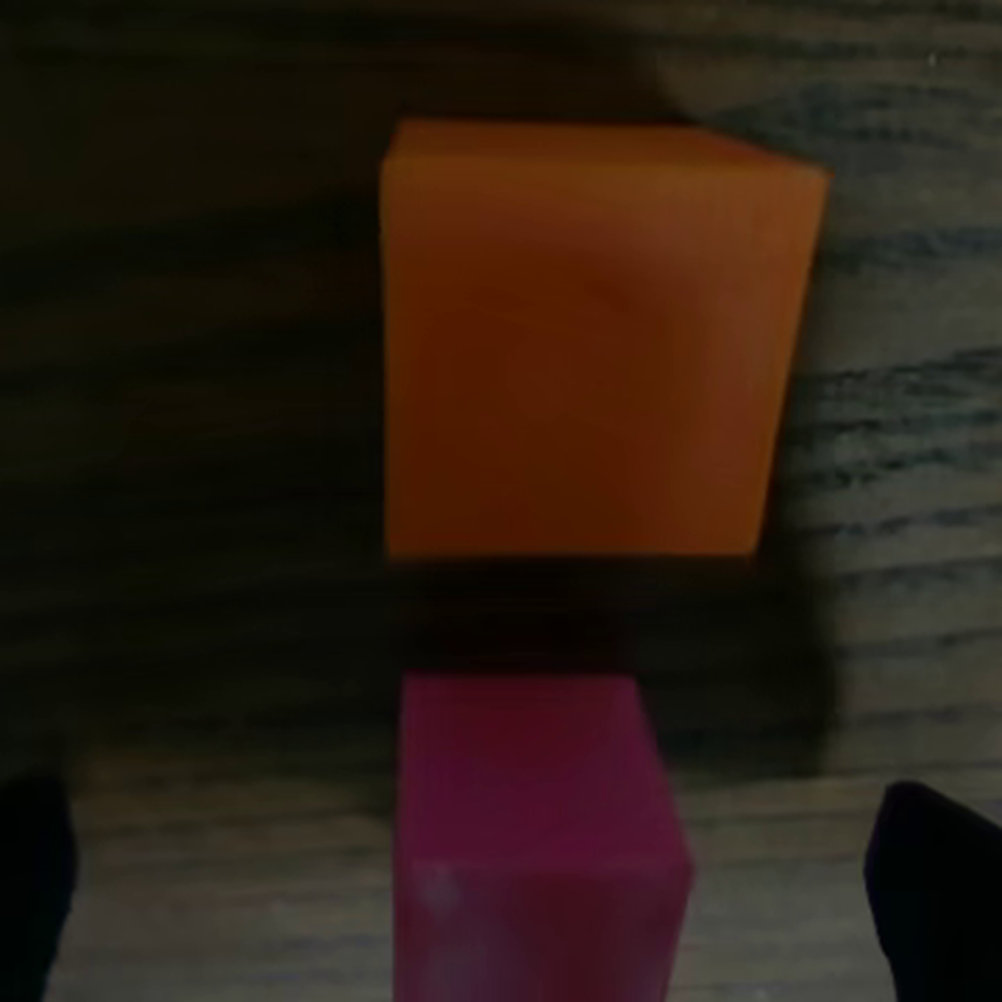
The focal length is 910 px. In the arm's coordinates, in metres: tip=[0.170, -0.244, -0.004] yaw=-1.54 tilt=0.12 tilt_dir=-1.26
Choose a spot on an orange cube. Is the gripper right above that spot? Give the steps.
Orange cube: at (594, 332)
Going straight down, the gripper lands at: (461, 836)
Offset right in the image ~ 0.008 m
Offset up in the image ~ 0.060 m
Image right, in the arm's axes = (cos(yaw), sin(yaw)) = (cos(-1.54), sin(-1.54)) = (0.031, -1.000)
Image up, in the arm's axes = (-sin(yaw), cos(yaw)) = (1.000, 0.031)
Move = offset right * image right + offset up * image up = 0.008 * (0.031, -1.000) + 0.060 * (1.000, 0.031) = (0.060, -0.006) m
New position = tip + move = (0.170, -0.244) + (0.060, -0.006) = (0.230, -0.250) m
Distance to move = sqrt(0.060**2 + (-0.006)**2) = 0.060 m
Lined up (within 0.02 m)? 0.060 >= 0.02, so no
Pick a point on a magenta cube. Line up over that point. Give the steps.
Magenta cube: at (535, 833)
Going straight down, the gripper lands at: (461, 836)
Offset right in the image ~ 0.005 m
Offset up in the image ~ 0.014 m
Image right, in the arm's axes = (cos(yaw), sin(yaw)) = (cos(-1.54), sin(-1.54)) = (0.031, -1.000)
Image up, in the arm's axes = (-sin(yaw), cos(yaw)) = (1.000, 0.031)
Move = offset right * image right + offset up * image up = 0.005 * (0.031, -1.000) + 0.014 * (1.000, 0.031) = (0.014, -0.005) m
New position = tip + move = (0.170, -0.244) + (0.014, -0.005) = (0.184, -0.249) m
Distance to move = sqrt(0.014**2 + (-0.005)**2) = 0.015 m
Lined up before the move (within 0.02 m)? 0.015 < 0.02, so yes
